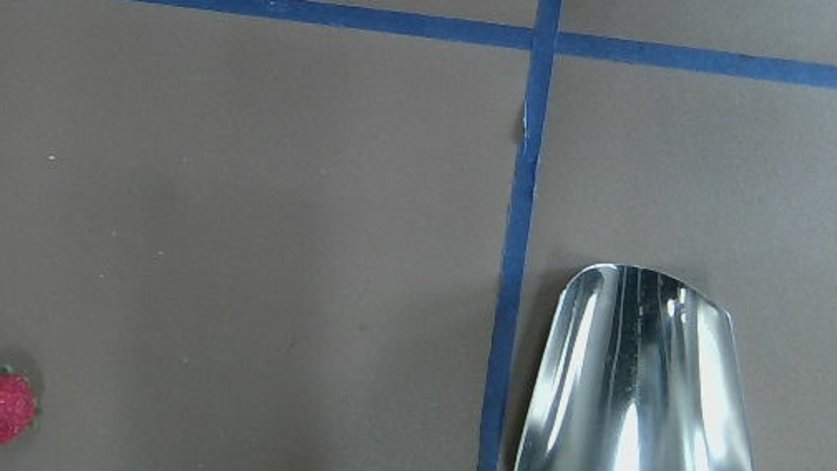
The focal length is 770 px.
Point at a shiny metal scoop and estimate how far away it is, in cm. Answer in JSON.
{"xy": [631, 418], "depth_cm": 32.4}
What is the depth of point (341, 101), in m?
0.34
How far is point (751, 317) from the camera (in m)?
0.34
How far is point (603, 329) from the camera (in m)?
0.33
